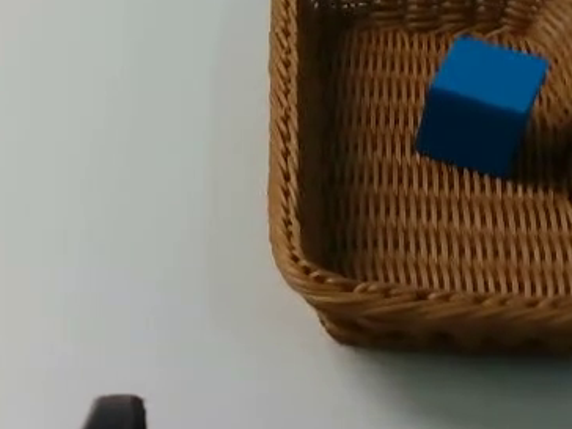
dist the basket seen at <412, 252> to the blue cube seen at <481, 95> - 91mm
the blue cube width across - 51mm
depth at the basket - 509mm
